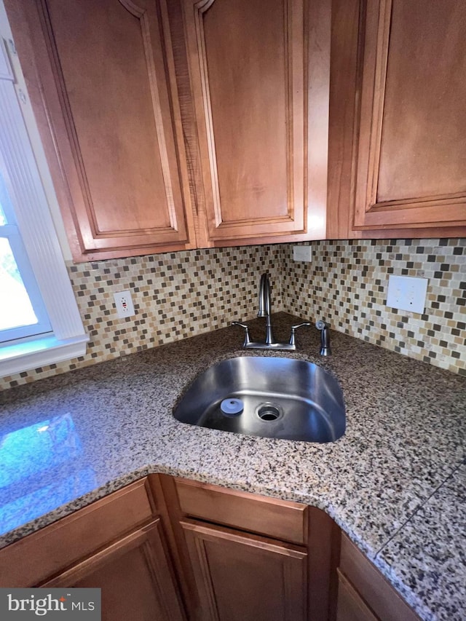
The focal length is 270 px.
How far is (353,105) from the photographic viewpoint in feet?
2.15

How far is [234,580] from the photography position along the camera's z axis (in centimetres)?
76

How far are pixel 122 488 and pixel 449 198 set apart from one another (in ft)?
3.17

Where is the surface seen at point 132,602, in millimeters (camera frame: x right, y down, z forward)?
(-284, 821, 760)

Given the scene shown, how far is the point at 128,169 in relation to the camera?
0.79 meters

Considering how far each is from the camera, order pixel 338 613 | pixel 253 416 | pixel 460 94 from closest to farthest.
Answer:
pixel 460 94, pixel 338 613, pixel 253 416

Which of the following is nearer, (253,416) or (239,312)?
(253,416)

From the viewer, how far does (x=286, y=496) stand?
559mm

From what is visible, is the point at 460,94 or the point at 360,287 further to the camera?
the point at 360,287

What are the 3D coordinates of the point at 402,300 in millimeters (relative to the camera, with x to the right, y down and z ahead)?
(588, -35, 938)

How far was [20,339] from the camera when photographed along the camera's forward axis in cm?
104

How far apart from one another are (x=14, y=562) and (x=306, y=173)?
1.15m

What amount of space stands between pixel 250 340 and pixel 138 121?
2.88ft

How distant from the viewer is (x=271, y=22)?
2.31ft

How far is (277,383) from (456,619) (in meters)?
0.81

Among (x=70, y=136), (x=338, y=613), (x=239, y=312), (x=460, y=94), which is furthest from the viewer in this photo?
(x=239, y=312)

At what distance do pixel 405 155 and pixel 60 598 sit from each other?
1292 millimetres

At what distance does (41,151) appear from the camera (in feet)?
2.90

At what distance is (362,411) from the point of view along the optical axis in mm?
747

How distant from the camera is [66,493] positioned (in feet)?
1.94

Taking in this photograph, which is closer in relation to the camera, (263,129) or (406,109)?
(406,109)

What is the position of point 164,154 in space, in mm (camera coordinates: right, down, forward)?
(-209, -474, 823)

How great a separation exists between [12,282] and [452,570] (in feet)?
4.58
